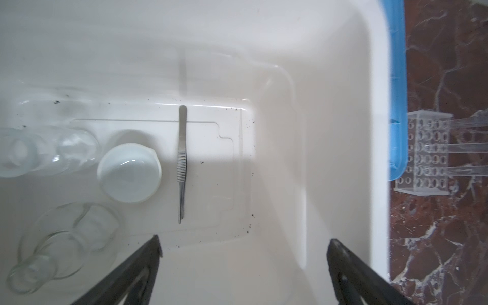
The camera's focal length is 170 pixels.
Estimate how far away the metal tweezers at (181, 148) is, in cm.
21.6
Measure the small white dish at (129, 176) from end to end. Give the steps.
Real size ≈ 6.7 cm
Endpoints: (129, 143), (129, 202)
Size in the image = 202 − 143 = 59 px
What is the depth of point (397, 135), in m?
0.310
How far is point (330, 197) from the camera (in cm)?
11.6
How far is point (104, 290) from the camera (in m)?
0.062
